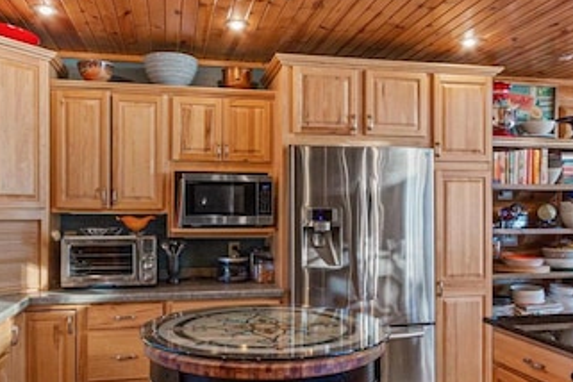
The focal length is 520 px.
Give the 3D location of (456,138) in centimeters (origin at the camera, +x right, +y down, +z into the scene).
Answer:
(114, -35, 356)

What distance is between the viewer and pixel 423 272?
3330mm

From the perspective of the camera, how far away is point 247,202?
335 centimetres

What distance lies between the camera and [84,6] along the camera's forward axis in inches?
114

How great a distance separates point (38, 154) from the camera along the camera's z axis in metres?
3.01

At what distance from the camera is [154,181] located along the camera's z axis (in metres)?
3.33

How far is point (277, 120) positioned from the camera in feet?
11.2

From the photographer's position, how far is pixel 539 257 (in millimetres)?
3856

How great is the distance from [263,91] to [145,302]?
1.55 m

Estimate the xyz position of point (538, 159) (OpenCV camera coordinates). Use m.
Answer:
(1.81, -0.22, 3.82)

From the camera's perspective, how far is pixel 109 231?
10.7 feet

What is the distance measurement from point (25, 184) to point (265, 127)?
1.50 metres

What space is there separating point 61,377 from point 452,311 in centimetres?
245

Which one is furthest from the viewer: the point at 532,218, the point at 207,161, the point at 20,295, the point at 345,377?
the point at 532,218

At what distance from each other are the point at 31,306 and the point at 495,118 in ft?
11.4

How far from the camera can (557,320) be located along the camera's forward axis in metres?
2.13

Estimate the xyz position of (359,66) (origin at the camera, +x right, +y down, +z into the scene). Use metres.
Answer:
(0.47, -0.79, 3.41)

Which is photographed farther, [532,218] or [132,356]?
[532,218]

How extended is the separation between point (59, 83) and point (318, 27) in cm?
162

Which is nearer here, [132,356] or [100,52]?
[132,356]

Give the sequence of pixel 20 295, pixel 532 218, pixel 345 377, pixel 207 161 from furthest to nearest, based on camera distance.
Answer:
pixel 532 218
pixel 207 161
pixel 20 295
pixel 345 377

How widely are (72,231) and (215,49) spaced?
5.08 feet

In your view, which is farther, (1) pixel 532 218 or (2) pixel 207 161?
(1) pixel 532 218
